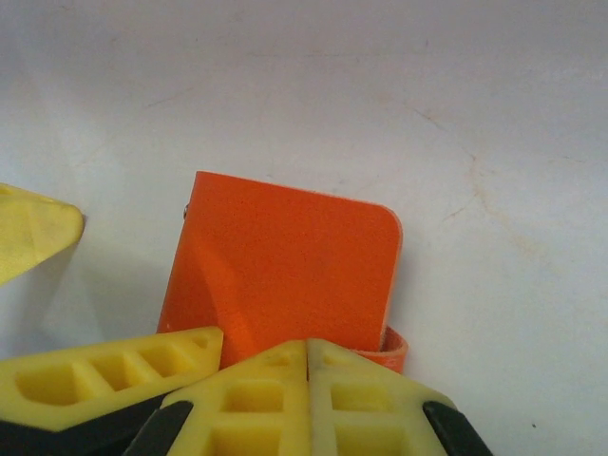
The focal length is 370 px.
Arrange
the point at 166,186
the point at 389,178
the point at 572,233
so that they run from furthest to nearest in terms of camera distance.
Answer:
the point at 166,186 → the point at 389,178 → the point at 572,233

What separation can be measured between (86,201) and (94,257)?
0.086 feet

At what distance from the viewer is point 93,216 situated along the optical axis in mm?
160

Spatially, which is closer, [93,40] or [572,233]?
[572,233]

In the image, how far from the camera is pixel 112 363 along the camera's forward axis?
77 mm

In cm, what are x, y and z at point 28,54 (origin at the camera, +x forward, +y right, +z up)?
(20.2, -14.9, 9.5)

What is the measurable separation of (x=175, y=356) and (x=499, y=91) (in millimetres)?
106

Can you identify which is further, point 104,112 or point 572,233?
point 104,112

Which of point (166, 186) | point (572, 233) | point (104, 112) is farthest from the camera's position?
point (104, 112)

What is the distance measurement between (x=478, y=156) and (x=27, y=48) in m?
0.24

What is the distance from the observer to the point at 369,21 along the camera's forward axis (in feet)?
0.38

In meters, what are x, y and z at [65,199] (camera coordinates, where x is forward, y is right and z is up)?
(0.171, -0.110, 0.013)

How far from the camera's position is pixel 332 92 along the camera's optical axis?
4.60 inches

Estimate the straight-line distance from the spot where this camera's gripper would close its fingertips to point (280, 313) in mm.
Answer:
16

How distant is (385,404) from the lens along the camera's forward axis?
0.232 ft

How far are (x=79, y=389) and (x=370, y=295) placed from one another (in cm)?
6.5

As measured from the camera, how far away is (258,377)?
2.86 inches

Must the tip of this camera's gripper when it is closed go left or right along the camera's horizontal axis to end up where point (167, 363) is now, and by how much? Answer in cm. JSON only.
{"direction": "left", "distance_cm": 3.4}

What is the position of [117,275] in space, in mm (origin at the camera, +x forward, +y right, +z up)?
(149, -74, -19)

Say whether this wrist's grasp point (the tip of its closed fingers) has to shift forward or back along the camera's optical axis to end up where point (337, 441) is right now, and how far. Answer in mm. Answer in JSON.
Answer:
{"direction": "back", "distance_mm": 38}

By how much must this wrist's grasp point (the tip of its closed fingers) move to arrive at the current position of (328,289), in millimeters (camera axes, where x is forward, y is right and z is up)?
(4, 5, 18)

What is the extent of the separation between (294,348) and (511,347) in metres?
0.05

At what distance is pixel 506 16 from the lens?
0.10 m

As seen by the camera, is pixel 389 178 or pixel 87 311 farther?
pixel 87 311

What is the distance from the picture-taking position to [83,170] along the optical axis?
0.550 ft

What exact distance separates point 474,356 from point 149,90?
0.499 ft

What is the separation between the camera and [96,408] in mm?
64
